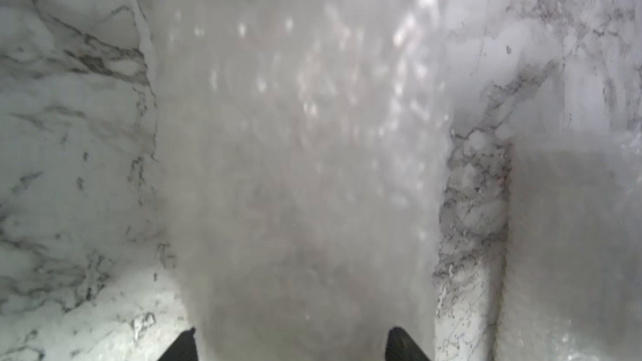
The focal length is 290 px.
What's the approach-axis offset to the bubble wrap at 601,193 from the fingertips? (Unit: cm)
10.2 cm.

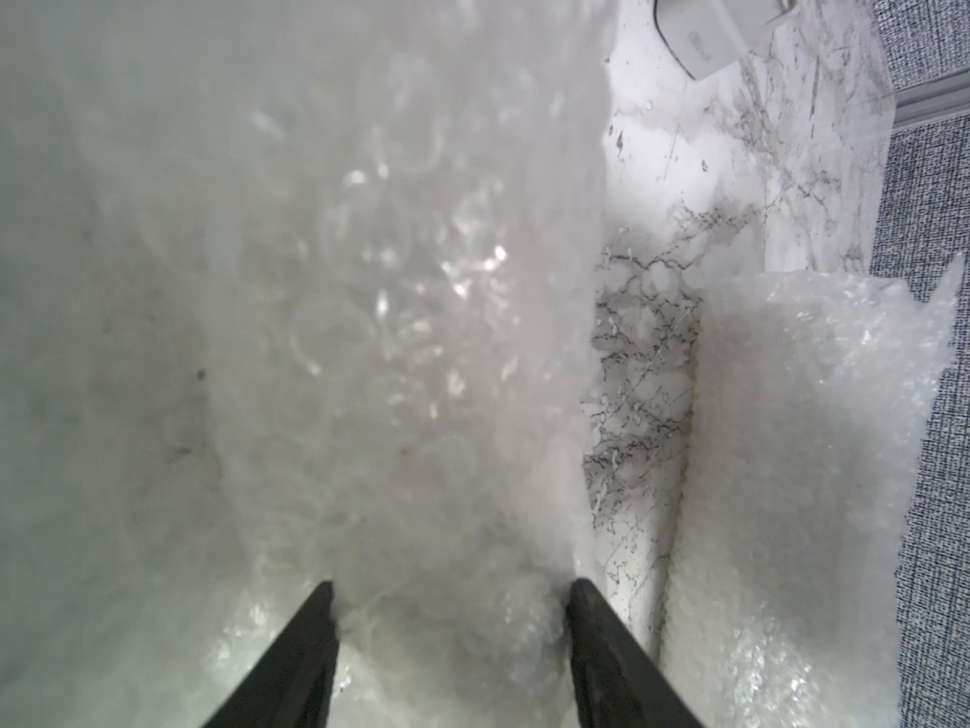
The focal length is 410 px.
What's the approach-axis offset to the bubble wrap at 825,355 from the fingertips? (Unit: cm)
10.8 cm.

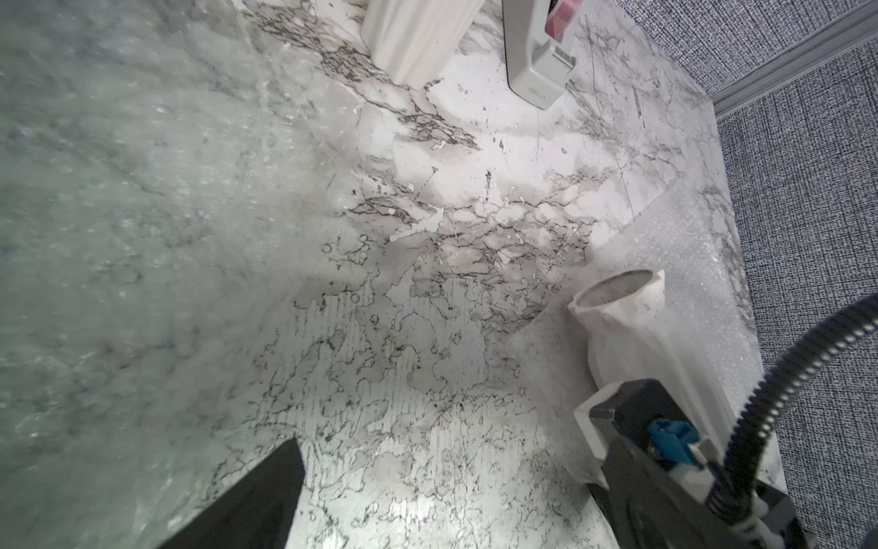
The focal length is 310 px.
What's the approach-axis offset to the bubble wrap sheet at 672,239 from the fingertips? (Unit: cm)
30.7 cm.

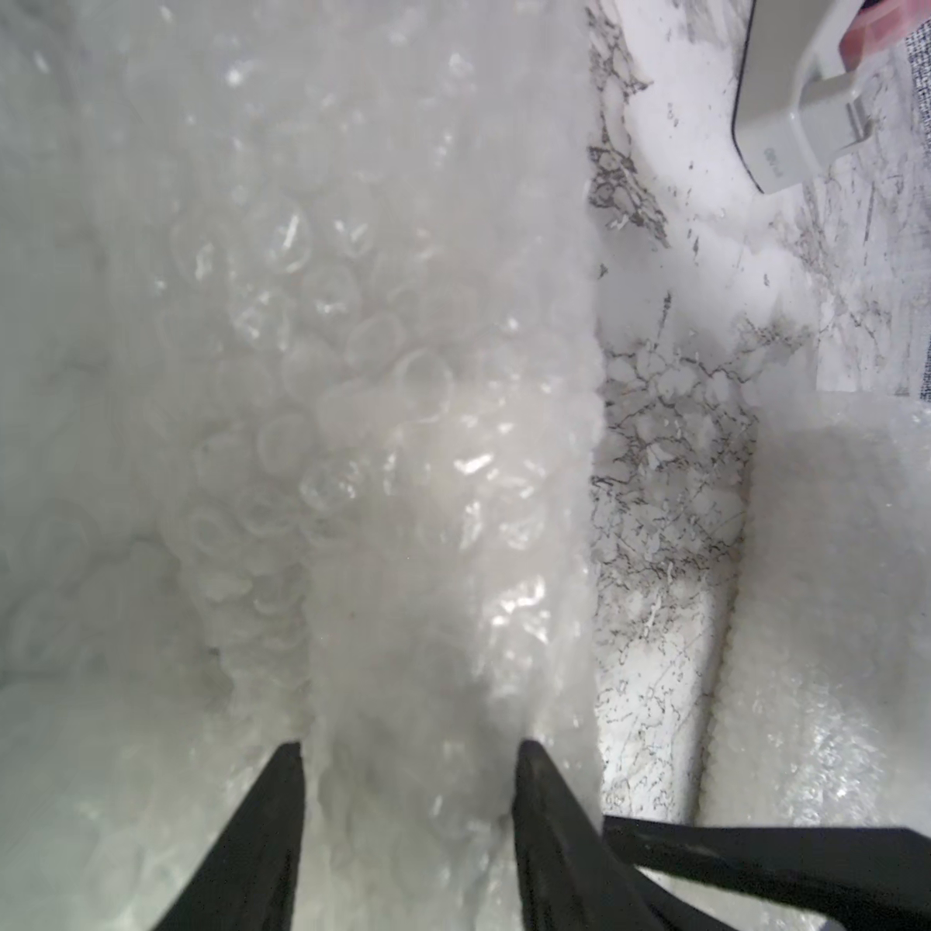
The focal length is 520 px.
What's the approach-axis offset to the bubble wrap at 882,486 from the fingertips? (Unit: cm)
14.6 cm.

